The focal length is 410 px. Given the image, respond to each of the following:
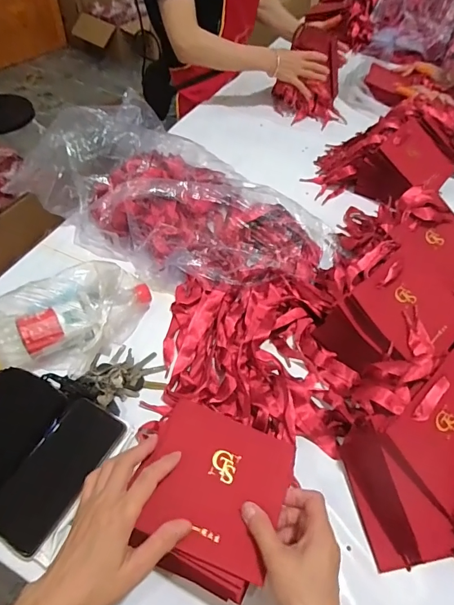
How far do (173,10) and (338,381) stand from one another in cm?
82.8

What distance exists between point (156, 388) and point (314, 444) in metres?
0.226

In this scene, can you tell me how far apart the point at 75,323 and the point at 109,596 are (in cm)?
33.8

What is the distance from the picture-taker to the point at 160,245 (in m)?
0.648

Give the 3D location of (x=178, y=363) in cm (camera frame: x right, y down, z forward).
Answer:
(-7.0, 8.7, 58.8)

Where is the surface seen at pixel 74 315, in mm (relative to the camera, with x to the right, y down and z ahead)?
(-211, 18, 565)

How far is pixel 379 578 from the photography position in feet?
1.459

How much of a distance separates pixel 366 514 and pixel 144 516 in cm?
27.1

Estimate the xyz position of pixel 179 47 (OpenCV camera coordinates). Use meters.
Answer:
(-0.105, -0.570, 0.909)

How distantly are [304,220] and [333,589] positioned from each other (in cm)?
54.4

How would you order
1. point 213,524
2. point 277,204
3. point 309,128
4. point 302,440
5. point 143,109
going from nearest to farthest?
point 213,524 < point 302,440 < point 277,204 < point 143,109 < point 309,128

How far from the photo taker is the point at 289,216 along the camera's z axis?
70.8 cm

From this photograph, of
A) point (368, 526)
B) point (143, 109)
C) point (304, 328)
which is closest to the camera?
point (368, 526)

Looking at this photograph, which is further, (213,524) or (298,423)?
(298,423)

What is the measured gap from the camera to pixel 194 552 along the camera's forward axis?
0.376 m

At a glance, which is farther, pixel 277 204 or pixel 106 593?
pixel 277 204

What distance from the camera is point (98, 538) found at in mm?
344

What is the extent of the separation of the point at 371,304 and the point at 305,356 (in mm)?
132

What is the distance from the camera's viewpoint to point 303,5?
145.1 centimetres

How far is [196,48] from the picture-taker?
0.918 meters

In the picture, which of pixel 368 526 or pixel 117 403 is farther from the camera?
pixel 117 403

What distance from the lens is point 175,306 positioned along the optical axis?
0.650m

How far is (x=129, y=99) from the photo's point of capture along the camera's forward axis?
784mm
